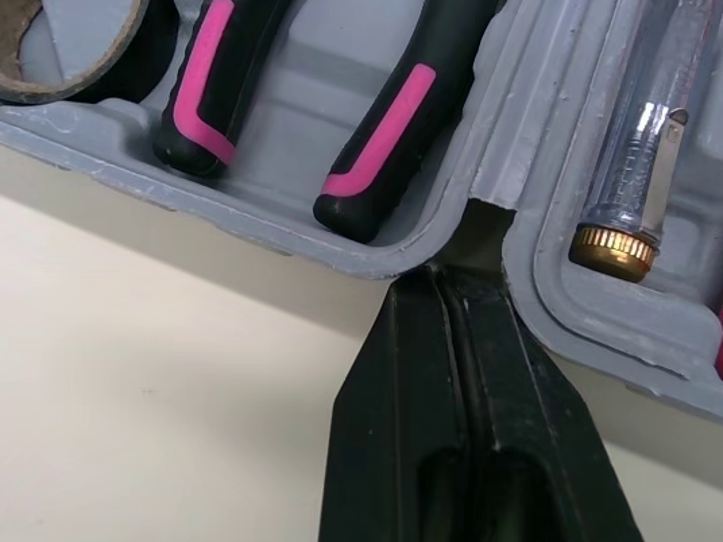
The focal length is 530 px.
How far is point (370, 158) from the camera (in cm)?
8.7
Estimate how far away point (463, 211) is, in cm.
8.6
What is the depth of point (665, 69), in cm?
9.5
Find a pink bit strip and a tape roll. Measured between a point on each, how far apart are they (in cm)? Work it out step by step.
Pink bit strip: pixel (344, 185), depth ≈ 8.6 cm
Tape roll: pixel (3, 6), depth ≈ 10.7 cm
Offset across the image ≈ 8.2 cm
Depth offset = 10.7 − 8.6 = 2.1 cm
Total distance = √(offset across the image² + depth offset²) = √(8.2² + 2.1²) = 8.5 cm
